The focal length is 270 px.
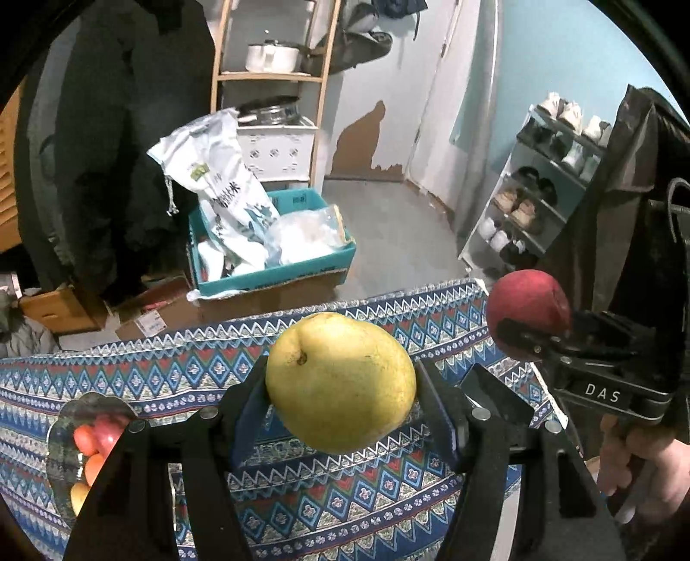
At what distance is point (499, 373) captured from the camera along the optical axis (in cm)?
40.7

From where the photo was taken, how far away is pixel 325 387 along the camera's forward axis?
0.271 feet

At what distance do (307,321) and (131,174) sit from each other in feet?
1.859

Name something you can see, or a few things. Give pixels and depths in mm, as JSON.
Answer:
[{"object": "patterned desk", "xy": [302, 496], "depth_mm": 242}]

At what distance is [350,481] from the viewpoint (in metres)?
0.270

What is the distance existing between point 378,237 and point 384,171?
76.2 cm

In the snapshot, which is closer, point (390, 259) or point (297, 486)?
point (297, 486)

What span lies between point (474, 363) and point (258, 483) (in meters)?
0.397

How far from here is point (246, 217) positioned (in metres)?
0.503

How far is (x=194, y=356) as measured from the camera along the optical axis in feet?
1.029

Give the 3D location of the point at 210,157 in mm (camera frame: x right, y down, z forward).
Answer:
(-271, -272, 441)

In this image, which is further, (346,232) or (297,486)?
(346,232)

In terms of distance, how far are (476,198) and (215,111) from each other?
1361mm

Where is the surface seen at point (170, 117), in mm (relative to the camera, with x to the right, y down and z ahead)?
(-349, -352, 364)

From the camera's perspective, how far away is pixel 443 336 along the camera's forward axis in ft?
1.492

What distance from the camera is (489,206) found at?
1.045 m

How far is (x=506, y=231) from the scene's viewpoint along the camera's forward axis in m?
1.013

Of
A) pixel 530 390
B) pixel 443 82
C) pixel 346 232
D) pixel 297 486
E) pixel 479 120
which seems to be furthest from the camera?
pixel 443 82
